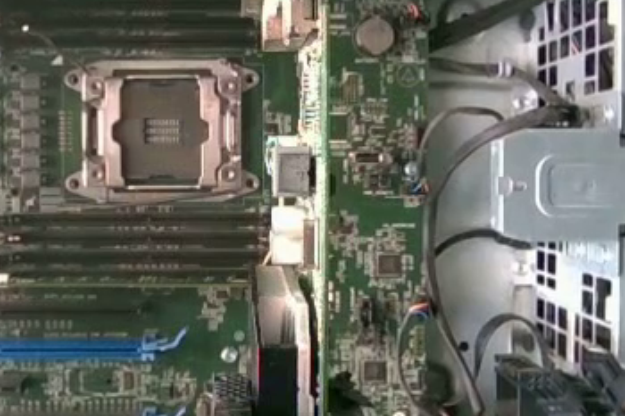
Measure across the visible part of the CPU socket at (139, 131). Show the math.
Actual size ≈ 8.3 cm
Opposite edges: (83, 131), (240, 131)
Size in pixels = 240 - 83 = 157 px
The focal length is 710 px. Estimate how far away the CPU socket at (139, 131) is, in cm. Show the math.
Distance from the camera = focal length * actual size / size in pixels = 710 * 8.3 / 157 = 37.5 cm
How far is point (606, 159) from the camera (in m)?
0.301
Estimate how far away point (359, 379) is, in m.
0.382
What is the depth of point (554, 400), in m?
0.298
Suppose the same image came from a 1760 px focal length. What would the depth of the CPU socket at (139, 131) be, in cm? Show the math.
Distance from the camera = focal length * actual size / size in pixels = 1760 * 8.3 / 157 = 93.0 cm
